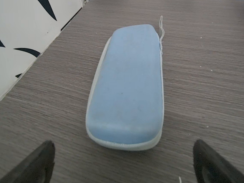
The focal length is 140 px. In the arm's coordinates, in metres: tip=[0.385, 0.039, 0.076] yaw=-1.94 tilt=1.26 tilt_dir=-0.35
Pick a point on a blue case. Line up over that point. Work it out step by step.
Blue case: at (127, 87)
Going straight down, the gripper lands at: (121, 175)
Error right in the image ≈ 0.010 m
Error up in the image ≈ 0.064 m
Image right, in the arm's axes = (cos(yaw), sin(yaw)) = (cos(-1.94), sin(-1.94)) = (-0.361, -0.933)
Image up, in the arm's axes = (-sin(yaw), cos(yaw)) = (0.933, -0.361)
Move = error right · image right + error up · image up = 0.010 · (-0.361, -0.933) + 0.064 · (0.933, -0.361) = (0.056, -0.032) m
Target = tip + move = (0.385, 0.039) + (0.056, -0.032) = (0.441, 0.007) m
Length of the move = √(0.056² + (-0.032)²) = 0.064 m
Lined up to begin with (within 0.02 m)? 0.064 ≥ 0.02, so no
